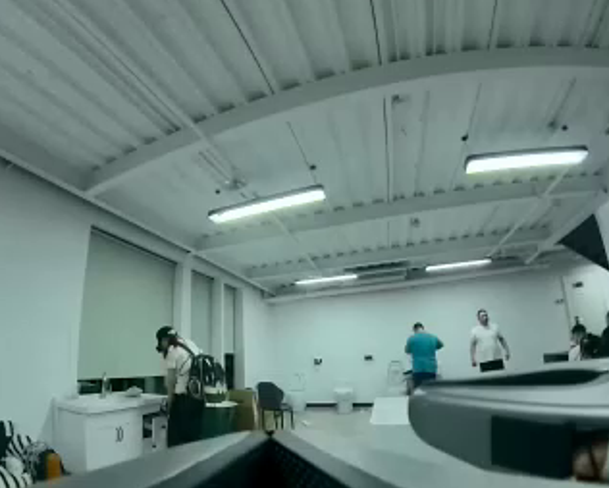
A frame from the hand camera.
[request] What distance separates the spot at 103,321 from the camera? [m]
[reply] around 2.43 metres
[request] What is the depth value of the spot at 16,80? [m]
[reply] around 1.23 metres
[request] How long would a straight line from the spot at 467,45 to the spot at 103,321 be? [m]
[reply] around 3.70 metres
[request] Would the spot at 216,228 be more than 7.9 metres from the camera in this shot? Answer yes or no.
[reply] no
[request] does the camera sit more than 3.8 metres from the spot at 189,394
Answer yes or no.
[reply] no
